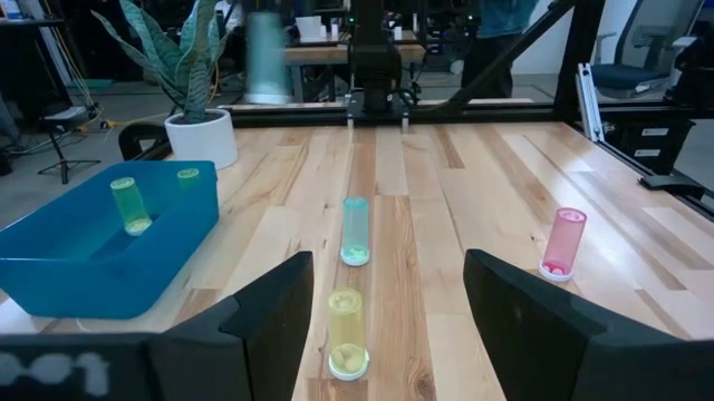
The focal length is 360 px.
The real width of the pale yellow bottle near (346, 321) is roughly 2.2 centimetres.
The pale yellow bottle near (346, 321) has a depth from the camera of 22.0 centimetres.
